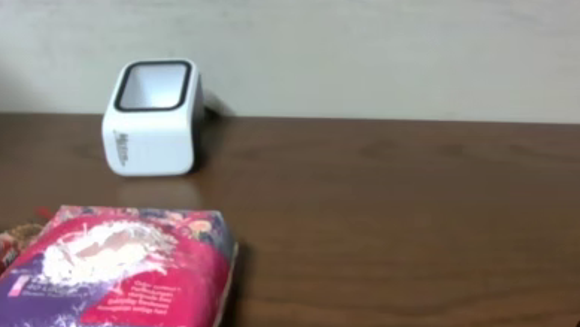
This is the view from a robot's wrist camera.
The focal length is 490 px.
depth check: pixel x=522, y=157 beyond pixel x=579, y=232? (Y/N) Y.
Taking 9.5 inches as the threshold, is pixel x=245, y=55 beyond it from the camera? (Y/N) Y.
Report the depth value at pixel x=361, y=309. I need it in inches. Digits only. 12.7
